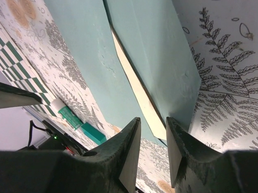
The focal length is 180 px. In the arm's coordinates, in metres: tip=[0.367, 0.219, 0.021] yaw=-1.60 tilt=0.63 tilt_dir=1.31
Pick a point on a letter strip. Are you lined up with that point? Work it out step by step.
Letter strip: pixel (139, 93)
Going straight down, the gripper lands at: (163, 109)
Error right in the image ≈ -0.029 m
Error up in the image ≈ 0.005 m
Image right, in the arm's axes = (cos(yaw), sin(yaw)) = (cos(-1.60), sin(-1.60)) = (-0.029, -1.000)
Image up, in the arm's axes = (-sin(yaw), cos(yaw)) = (1.000, -0.029)
Move = error right · image right + error up · image up = -0.029 · (-0.029, -1.000) + 0.005 · (1.000, -0.029) = (0.006, 0.029) m
Goal = tip + move = (0.367, 0.219) + (0.006, 0.029) = (0.373, 0.248) m
Distance to move = √(0.006² + 0.029²) = 0.030 m
Lined up (within 0.02 m)? 0.030 ≥ 0.02, so no
